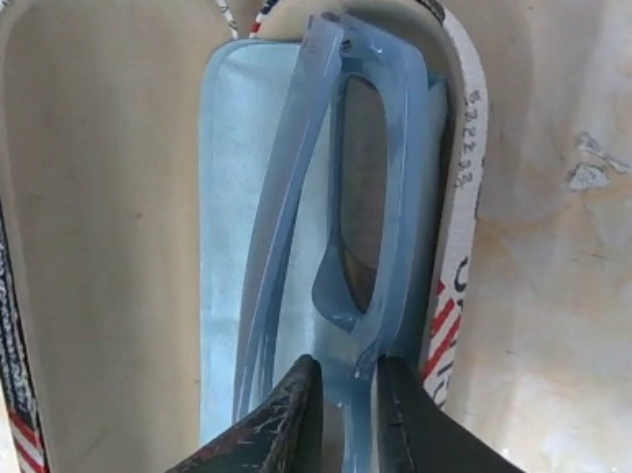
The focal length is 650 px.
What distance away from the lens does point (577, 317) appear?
137 mm

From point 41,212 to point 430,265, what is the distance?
8.2cm

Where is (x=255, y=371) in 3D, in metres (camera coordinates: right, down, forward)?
(-0.014, 0.032, 0.150)

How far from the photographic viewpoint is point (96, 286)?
15.3 cm

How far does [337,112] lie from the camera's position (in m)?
0.14

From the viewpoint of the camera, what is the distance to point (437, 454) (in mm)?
85

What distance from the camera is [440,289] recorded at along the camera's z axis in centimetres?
12.7

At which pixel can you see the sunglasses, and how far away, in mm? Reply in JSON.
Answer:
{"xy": [345, 211], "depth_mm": 156}

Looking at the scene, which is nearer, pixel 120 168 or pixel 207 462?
pixel 207 462

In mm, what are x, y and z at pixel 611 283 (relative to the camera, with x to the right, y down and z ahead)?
(62, 10, 131)

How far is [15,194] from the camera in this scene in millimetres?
134

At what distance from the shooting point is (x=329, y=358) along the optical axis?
146mm

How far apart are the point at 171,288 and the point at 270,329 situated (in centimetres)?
3.5

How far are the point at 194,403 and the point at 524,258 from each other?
3.98 inches

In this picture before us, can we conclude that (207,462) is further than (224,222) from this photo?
No

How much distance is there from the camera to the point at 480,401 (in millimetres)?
158

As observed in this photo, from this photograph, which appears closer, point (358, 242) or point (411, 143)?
point (411, 143)

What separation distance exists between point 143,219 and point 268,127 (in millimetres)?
39
